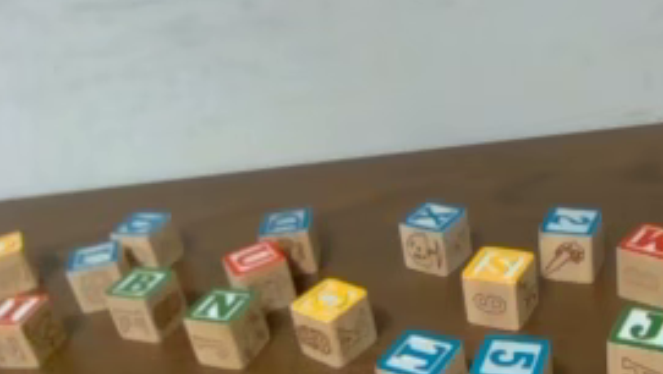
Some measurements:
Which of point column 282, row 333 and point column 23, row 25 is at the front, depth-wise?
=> Point column 282, row 333
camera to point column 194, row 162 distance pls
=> 26.0 in
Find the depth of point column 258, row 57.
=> 24.0 in
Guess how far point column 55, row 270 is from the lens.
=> 22.2 in
